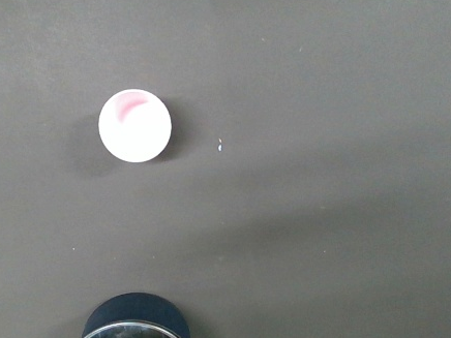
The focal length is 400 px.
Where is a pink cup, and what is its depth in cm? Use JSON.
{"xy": [134, 127], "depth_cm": 48.2}
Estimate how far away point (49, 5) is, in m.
0.454
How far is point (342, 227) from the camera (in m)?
0.553
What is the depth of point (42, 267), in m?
0.555
